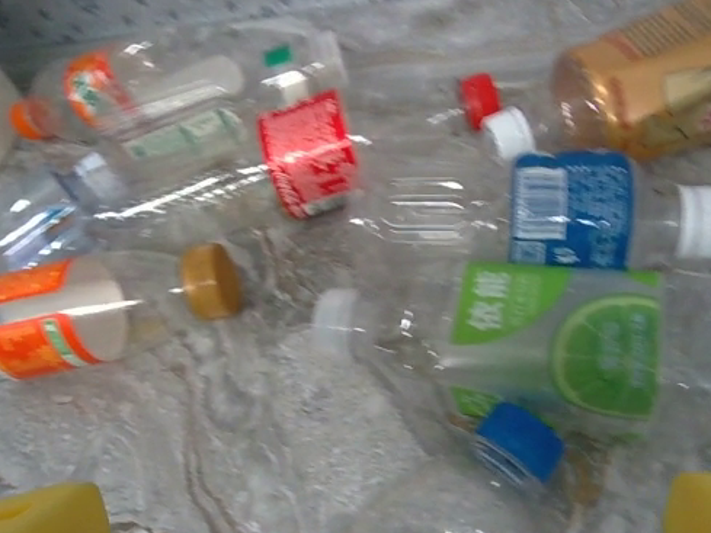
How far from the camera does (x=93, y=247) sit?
15.04 inches

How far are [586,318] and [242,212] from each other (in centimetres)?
23.1

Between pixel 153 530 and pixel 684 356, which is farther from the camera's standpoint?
pixel 153 530

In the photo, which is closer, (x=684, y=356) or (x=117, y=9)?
(x=684, y=356)

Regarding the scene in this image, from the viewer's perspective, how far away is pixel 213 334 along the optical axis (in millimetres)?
314

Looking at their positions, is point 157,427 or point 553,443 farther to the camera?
point 157,427

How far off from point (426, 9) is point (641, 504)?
0.37 meters

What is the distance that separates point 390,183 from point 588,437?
13.5 cm

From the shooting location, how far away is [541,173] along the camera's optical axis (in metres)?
0.23

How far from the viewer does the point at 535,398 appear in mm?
201

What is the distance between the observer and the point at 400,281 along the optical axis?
23.7cm

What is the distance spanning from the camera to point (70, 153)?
1.495 ft

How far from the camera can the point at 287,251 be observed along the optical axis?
0.33 m

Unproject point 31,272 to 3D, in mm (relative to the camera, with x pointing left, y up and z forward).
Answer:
(167, -3, 298)

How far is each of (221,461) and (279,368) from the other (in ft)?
0.17

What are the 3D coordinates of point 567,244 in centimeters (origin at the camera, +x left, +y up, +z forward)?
(-8.5, 0.9, 22.4)

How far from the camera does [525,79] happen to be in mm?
360
